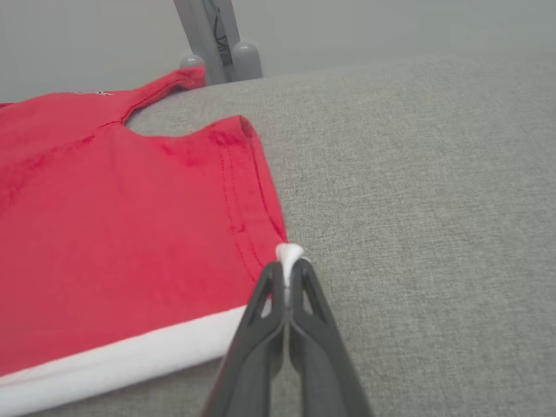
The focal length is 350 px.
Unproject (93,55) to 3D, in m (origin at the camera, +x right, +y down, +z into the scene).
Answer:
(-0.260, -0.215, 0.492)

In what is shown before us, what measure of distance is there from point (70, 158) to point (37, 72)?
402 mm

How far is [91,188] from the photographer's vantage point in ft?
0.636

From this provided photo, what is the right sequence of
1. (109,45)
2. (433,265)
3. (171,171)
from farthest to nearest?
(109,45), (171,171), (433,265)

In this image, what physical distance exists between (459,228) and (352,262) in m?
0.059

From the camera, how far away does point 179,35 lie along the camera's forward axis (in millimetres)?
483

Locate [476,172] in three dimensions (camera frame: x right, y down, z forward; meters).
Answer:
(0.111, -0.020, 0.196)

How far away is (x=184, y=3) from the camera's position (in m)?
0.453

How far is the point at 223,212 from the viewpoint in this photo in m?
0.178

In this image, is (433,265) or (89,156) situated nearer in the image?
(433,265)

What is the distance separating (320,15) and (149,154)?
1.251 feet

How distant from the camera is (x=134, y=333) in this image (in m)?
0.145

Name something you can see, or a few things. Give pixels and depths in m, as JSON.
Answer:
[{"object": "metal post", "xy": [199, 14], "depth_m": 0.470}]

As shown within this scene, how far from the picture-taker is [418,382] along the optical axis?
0.446ft

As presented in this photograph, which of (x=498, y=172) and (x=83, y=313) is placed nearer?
(x=83, y=313)

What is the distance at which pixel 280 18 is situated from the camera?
48.1cm

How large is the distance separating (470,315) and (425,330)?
0.073ft

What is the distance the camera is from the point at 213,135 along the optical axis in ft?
0.691
